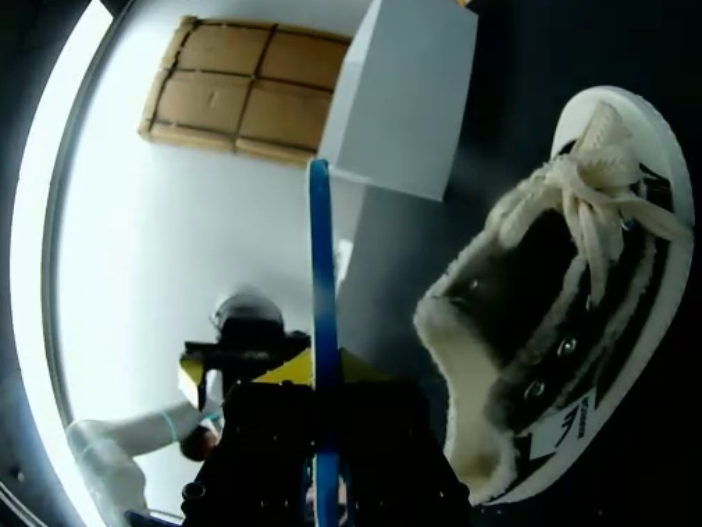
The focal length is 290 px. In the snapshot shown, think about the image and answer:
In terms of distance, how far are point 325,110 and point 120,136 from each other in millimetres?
1249

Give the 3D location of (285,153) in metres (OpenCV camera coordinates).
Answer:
(-0.313, -0.532, 1.334)

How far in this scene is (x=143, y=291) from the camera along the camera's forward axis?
140.2 cm

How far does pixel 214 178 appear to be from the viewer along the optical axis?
1399 millimetres

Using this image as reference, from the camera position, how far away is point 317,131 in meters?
1.334

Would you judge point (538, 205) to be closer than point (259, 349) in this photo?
Yes

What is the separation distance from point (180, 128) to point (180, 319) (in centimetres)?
106.4

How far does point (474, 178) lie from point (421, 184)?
0.071 m

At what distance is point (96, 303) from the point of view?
1.331 metres

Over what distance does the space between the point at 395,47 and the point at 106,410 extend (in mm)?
2573

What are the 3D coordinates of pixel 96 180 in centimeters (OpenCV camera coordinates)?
(-153.2, -48.8, 123.2)

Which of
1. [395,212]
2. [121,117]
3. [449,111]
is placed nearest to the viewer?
[449,111]

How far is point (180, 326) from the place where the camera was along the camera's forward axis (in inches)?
58.29

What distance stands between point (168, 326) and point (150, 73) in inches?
61.62

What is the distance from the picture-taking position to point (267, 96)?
4.157 ft

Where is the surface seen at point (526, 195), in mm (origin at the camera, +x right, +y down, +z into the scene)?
(78, -29, 111)

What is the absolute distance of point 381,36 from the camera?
0.273 metres

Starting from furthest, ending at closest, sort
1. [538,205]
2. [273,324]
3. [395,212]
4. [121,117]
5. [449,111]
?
[121,117], [395,212], [449,111], [273,324], [538,205]

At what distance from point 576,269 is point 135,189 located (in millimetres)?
1831

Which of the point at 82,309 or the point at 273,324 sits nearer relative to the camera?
the point at 273,324

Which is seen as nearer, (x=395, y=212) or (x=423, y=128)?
(x=423, y=128)

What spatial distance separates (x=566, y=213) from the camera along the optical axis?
92 mm

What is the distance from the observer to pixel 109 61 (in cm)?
109.5
